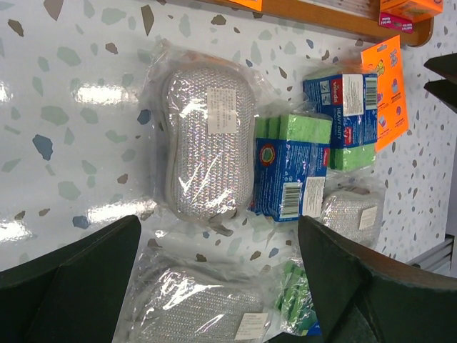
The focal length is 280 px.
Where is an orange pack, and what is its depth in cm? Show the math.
Location: (383, 57)
Opposite edges: (380, 44), (390, 142)
Span in the image = √((390 − 380)² + (142 − 44)²) = 99 px
True span ≈ 14.9 cm
Distance = focal length × true span ÷ span in the image = 280 × 14.9 ÷ 99 = 42.1 cm
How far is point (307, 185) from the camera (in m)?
0.317
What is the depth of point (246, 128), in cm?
27.1
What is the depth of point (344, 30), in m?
0.385
